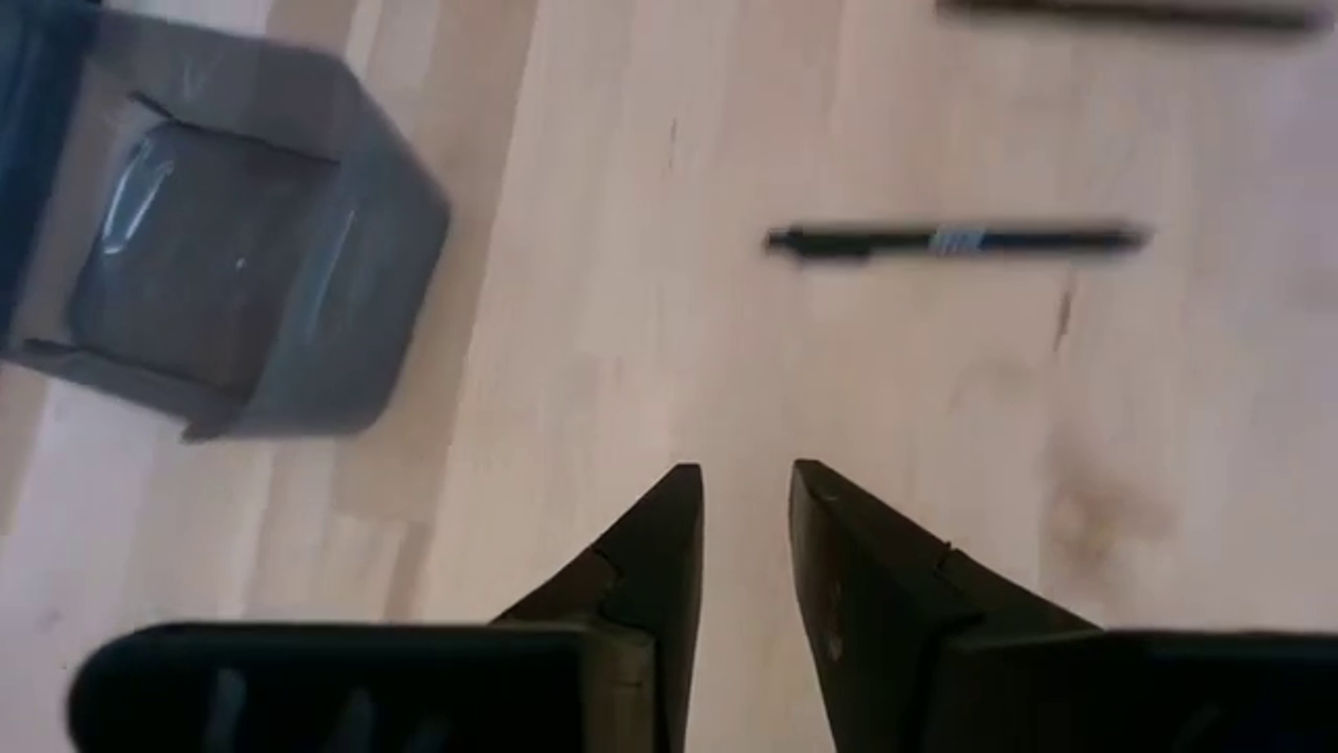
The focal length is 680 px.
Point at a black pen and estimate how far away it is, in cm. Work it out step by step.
Location: (816, 241)
Edges: (766, 242), (1146, 239)
Size in pixels = √((1146 - 766)² + (242 - 239)²) = 380 px
Physical size ≈ 14.8 cm
Depth = focal length · physical size / size in pixels = 680 · 14.8 / 380 = 26.5 cm
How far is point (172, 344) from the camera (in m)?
0.315
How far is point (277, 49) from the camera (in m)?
0.234
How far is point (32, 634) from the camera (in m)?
0.302
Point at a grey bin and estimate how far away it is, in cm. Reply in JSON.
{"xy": [224, 216], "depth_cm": 32.3}
